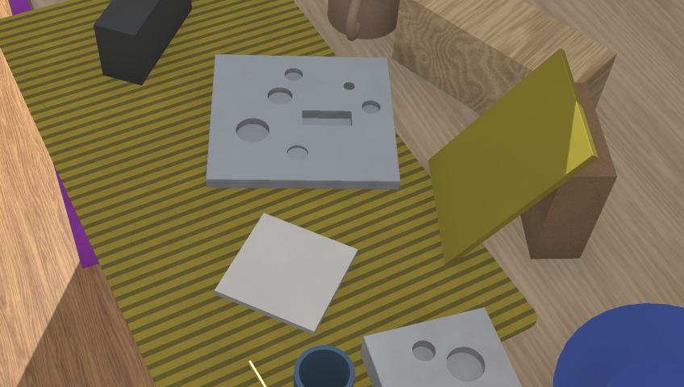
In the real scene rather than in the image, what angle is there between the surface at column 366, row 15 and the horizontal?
roughly 90 degrees

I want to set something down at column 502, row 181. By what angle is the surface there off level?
roughly 57 degrees

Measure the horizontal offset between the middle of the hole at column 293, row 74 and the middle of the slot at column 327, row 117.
roughly 0.06 meters

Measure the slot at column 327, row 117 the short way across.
roughly 0.02 meters

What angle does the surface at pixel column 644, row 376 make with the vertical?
roughly 90 degrees

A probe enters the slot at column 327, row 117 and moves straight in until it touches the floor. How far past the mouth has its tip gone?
roughly 0.01 meters

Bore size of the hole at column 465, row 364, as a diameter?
roughly 0.03 meters

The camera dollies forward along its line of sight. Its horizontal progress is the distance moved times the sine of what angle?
roughly 40 degrees

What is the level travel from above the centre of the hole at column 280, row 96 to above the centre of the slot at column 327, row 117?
roughly 0.05 meters

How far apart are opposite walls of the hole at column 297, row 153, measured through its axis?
roughly 0.02 meters

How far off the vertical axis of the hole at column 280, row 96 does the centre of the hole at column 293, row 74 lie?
roughly 0.03 meters

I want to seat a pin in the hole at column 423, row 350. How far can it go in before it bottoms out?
roughly 0.01 meters

